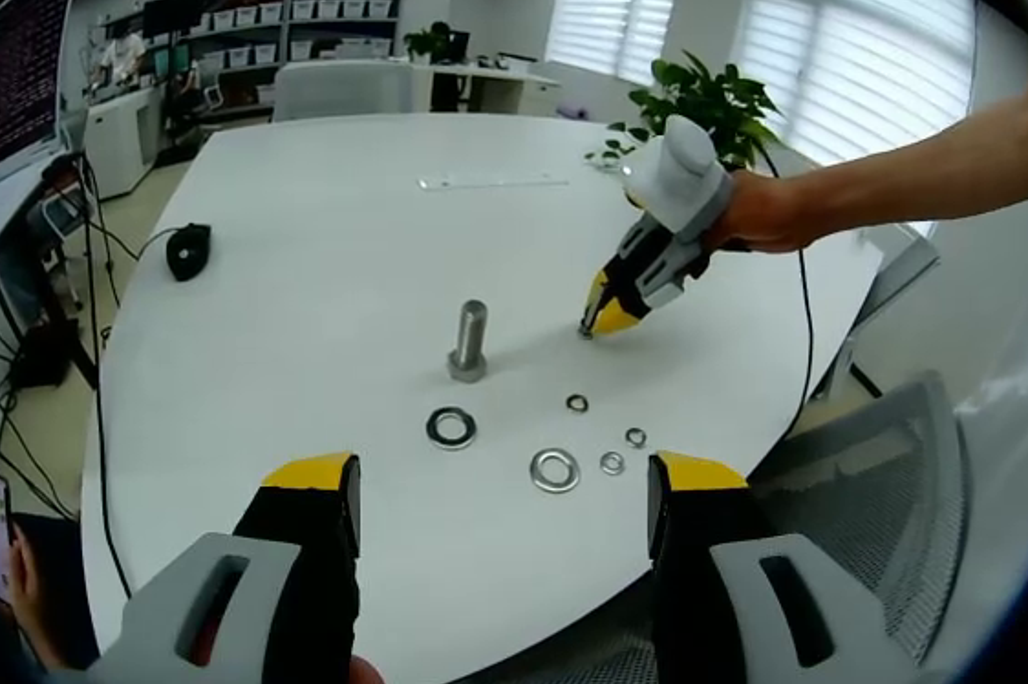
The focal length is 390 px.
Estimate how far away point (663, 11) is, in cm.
241.8
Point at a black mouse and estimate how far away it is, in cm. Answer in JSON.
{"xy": [187, 253], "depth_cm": 34.1}
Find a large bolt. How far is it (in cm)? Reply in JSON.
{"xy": [467, 364], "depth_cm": 30.5}
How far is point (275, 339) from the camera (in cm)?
30.8
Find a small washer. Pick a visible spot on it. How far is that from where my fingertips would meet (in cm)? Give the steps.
Where the fingertips would meet: pixel (504, 470), depth: about 11.6 cm
Small washer: pixel (443, 414), depth: about 28.0 cm
Forward = object depth - fingertip depth = 28.0 - 11.6 = 16.4 cm
Right of the fingertips: about -4.1 cm
Down from the fingertips: about 3.6 cm
Straight-line distance = sqrt(forward^2 + right^2 + down^2) = sqrt(16.4^2 + (-4.1)^2 + 3.6^2) = 17.3 cm
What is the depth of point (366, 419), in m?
0.264
